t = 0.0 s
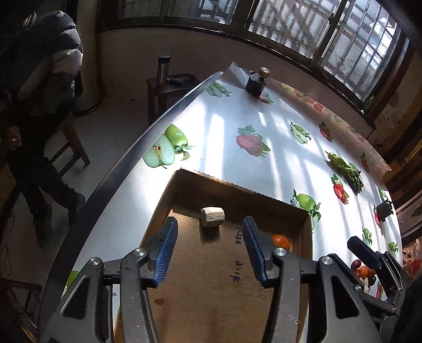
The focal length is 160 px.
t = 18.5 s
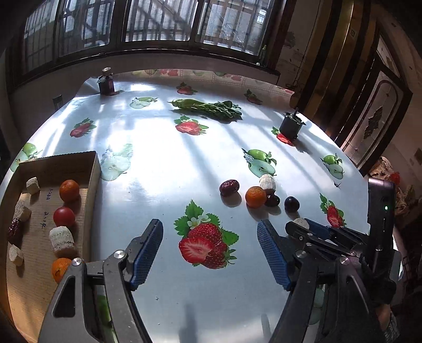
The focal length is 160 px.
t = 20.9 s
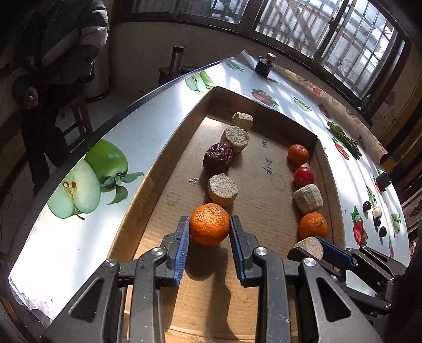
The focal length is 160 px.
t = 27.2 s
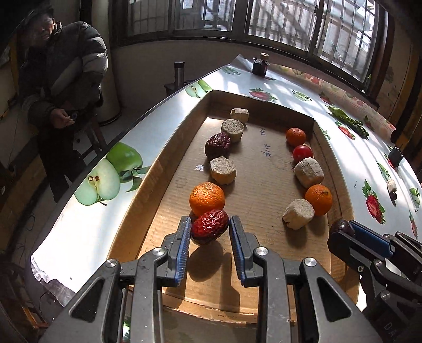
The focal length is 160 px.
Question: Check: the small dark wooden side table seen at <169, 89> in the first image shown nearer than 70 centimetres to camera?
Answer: nope

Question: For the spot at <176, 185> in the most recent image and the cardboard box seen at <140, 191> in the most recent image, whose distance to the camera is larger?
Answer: the spot at <176, 185> in the most recent image

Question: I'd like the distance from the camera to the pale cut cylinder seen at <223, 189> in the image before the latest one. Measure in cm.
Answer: 14.3 centimetres

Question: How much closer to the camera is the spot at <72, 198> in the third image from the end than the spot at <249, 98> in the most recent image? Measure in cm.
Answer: 9.2 centimetres

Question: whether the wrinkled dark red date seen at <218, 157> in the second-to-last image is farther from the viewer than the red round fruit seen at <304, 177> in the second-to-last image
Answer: nope

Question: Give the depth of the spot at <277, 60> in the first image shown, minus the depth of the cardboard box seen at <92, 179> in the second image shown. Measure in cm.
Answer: 63.8 centimetres

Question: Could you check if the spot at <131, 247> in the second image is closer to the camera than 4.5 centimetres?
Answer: nope

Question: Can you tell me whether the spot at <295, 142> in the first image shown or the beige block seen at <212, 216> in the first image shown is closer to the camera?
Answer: the beige block seen at <212, 216> in the first image shown

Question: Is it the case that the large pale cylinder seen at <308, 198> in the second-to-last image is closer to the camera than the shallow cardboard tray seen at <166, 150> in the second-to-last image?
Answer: nope

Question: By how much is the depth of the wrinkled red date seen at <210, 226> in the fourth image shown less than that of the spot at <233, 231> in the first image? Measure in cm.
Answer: 9.3 centimetres

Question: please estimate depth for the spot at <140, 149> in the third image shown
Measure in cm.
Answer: 15.8 centimetres

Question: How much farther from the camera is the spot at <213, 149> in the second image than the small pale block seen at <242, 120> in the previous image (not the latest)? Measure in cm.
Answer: 9.2 centimetres

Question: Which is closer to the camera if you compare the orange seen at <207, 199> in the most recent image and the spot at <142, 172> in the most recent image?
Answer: the orange seen at <207, 199> in the most recent image

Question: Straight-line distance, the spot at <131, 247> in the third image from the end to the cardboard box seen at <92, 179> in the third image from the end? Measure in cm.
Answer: 14.9 centimetres

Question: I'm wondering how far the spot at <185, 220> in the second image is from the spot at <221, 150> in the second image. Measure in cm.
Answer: 16.5 centimetres

